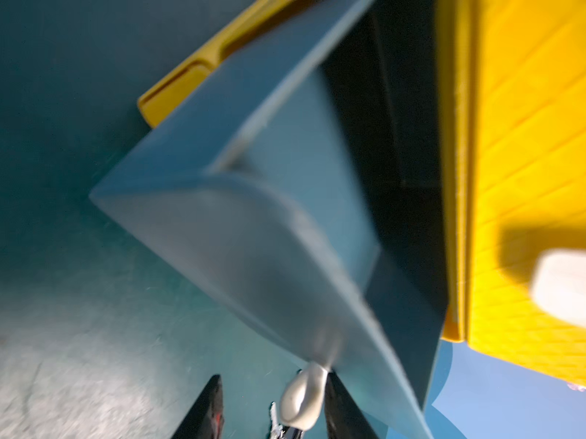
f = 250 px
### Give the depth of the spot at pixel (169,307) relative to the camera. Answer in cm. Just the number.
15.5

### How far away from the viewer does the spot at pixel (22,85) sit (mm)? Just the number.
99

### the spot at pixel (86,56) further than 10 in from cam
no

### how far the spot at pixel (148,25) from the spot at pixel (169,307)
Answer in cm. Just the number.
15.7

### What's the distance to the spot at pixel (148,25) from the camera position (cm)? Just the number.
13.7

